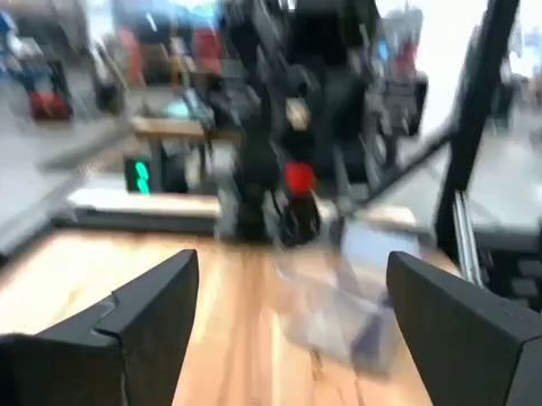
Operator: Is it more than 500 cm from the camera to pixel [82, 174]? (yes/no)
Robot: No.
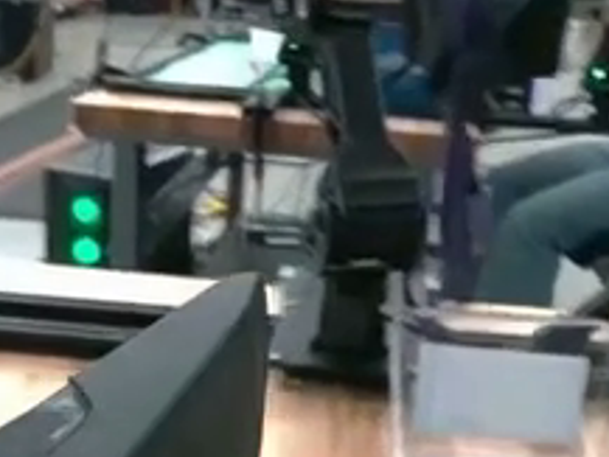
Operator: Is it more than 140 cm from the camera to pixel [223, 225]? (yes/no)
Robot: Yes.
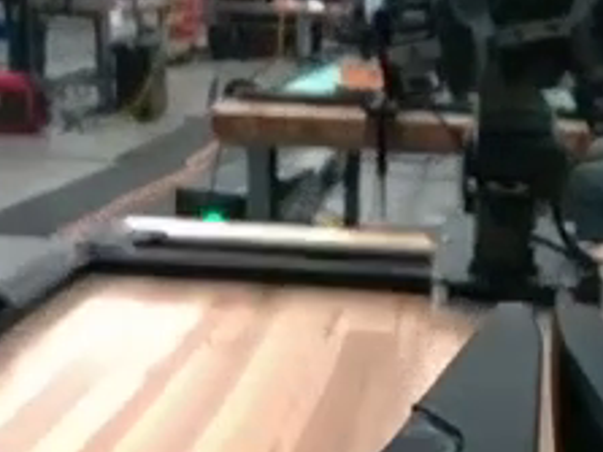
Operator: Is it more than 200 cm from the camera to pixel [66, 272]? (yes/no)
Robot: No.
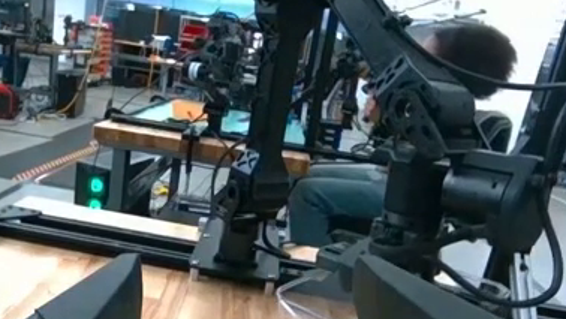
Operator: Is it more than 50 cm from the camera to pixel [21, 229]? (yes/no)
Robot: Yes.
